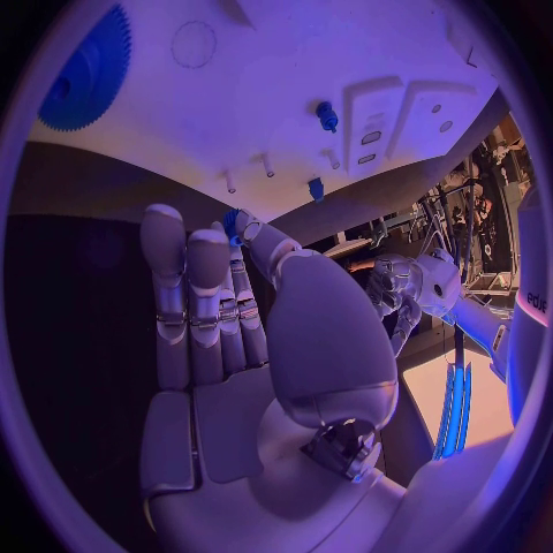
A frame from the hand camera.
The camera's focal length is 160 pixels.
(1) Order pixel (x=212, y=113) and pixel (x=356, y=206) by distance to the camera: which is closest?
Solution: Pixel (x=212, y=113)
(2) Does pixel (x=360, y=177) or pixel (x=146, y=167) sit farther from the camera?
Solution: Pixel (x=360, y=177)
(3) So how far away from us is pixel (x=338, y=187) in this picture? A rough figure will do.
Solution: 23 centimeters
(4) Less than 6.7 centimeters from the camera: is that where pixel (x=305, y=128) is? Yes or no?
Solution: No
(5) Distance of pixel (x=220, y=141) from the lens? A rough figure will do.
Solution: 10 centimeters
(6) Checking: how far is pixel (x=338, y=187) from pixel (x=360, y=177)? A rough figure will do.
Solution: 4 centimeters
